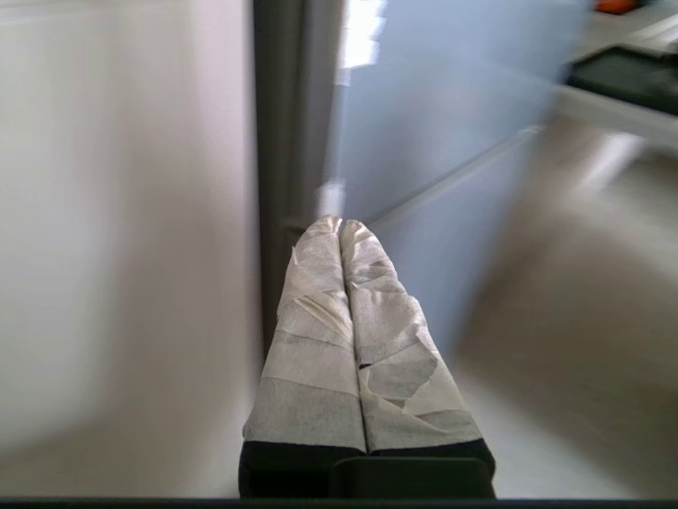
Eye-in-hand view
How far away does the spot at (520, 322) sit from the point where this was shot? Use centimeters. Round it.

163

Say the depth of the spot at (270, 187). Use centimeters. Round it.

55

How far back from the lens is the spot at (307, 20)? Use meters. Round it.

0.39

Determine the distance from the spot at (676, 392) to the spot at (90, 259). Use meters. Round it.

1.70

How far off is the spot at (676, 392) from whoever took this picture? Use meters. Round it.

1.49

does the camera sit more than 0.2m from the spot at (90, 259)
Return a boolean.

True

